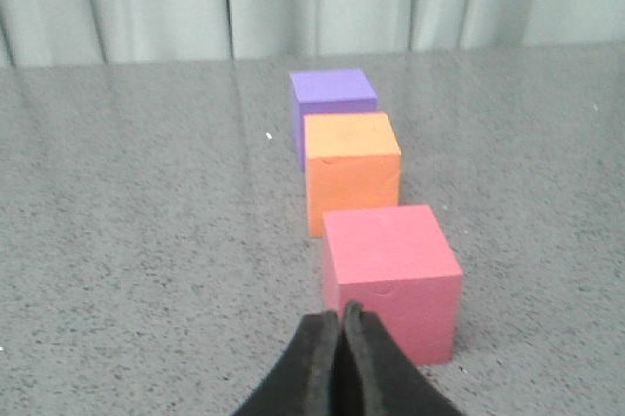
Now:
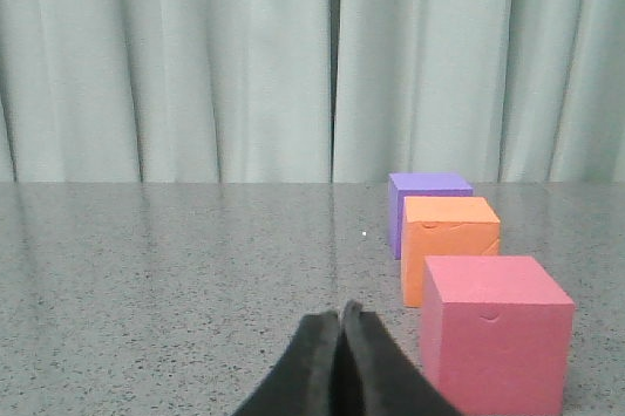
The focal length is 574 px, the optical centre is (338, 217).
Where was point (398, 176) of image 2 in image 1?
[298, 78]
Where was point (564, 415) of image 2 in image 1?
[453, 360]
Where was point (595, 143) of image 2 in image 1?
[507, 4]
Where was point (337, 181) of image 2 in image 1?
[238, 56]
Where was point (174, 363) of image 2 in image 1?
[73, 335]
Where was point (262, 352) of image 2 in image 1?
[165, 310]
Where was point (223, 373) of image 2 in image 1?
[126, 342]
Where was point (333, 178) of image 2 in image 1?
[234, 53]
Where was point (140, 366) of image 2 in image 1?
[37, 341]
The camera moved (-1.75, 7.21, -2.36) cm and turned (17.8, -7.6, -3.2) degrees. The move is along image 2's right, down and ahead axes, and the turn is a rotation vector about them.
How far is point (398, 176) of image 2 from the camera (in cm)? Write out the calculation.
In image 1: (298, 78)
Lens distortion: small
With the camera's turn undone = (298, 78) rotated by (-17.8, 7.6, 3.2) degrees = (378, 259)
Parallax in y = 259 - 176 = 83 px
Pixels from centre = 259 - 217 = 42 px
Depth = (focal length · move down - pixels from centre · move ahead) / parallax = (574 · 7.21 - 42 · (-2.36)) / 83 = (4138.54 - (-99.12)) / 83 = 4237.66 / 83 = 51.1 cm
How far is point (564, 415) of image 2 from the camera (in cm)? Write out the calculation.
In image 1: (453, 360)
Lens distortion: small
With the camera's turn undone = (453, 360) rotated by (-17.8, 7.6, 3.2) degrees = (544, 594)
Parallax in y = 594 - 415 = 179 px
Pixels from centre = 594 - 217 = 377 px
Depth = (focal length · move down - pixels from centre · move ahead) / parallax = (574 · 7.21 - 377 · (-2.36)) / 179 = (4138.54 - (-889.72)) / 179 = 5028.26 / 179 = 28.1 cm
